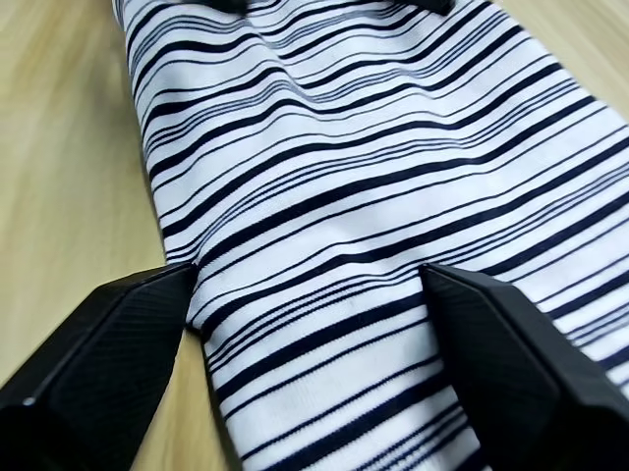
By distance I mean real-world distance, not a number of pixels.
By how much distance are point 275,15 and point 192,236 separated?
125mm

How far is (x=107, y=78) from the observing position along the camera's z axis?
152 millimetres

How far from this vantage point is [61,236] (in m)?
0.114

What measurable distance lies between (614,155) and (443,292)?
98 mm

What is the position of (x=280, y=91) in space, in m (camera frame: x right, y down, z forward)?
(-0.014, -0.066, 0.124)

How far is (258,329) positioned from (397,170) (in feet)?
0.247

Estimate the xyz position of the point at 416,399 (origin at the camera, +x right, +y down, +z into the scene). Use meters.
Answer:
(0.028, 0.041, 0.082)

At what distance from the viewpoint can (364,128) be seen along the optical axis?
0.123m

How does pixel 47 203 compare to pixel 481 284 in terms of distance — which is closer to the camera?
pixel 481 284

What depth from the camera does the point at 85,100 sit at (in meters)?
0.144

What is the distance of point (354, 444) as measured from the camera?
0.245 ft

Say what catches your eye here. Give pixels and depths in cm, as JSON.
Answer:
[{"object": "striped cloth", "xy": [344, 195], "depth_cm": 10.4}]

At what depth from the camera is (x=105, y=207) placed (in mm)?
120

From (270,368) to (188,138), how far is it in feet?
0.300

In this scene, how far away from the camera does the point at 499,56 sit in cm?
13.6

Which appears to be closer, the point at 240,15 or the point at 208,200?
the point at 208,200

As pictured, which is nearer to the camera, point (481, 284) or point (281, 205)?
point (481, 284)

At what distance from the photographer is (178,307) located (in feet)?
0.276
